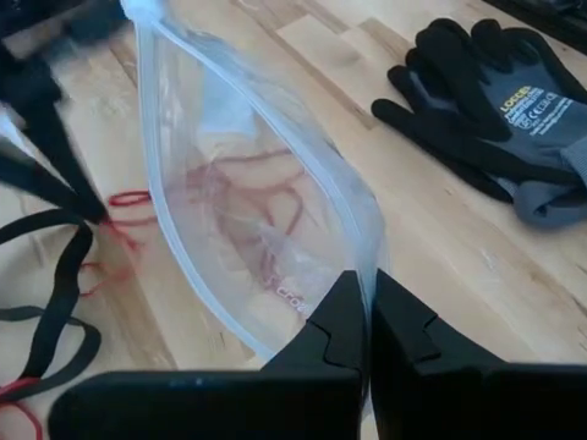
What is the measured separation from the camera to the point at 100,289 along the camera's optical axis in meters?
0.29

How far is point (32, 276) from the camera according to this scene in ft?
1.00

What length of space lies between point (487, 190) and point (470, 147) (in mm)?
34

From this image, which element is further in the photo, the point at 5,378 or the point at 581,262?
the point at 5,378

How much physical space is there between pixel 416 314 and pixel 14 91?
0.22m

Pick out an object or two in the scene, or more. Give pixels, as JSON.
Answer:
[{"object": "clear plastic bag", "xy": [250, 209]}]

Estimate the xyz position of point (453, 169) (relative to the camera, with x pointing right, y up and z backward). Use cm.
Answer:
(11.7, 3.7, -28.3)

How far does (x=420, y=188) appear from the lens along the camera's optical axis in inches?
11.13

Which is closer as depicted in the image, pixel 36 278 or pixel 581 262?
pixel 581 262

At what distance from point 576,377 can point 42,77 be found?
0.817 feet

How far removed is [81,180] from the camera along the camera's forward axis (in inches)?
9.32

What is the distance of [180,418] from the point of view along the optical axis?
3.5 cm

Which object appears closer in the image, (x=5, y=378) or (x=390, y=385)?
(x=390, y=385)

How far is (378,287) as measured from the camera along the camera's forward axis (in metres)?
0.09

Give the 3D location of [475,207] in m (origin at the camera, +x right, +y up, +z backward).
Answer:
(0.126, 0.009, -0.267)

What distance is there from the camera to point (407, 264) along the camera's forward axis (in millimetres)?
255

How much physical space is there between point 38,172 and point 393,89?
26.8 cm

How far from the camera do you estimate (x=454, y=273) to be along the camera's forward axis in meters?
0.25
